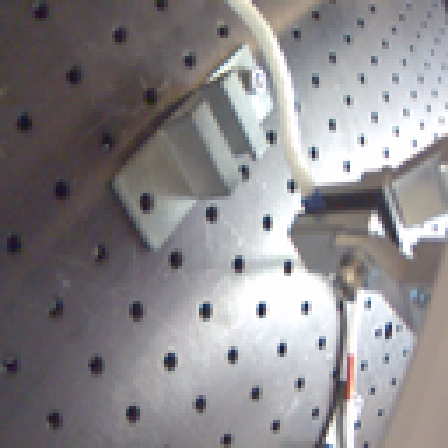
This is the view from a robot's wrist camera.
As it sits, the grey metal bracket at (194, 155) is 0.028 m tall.
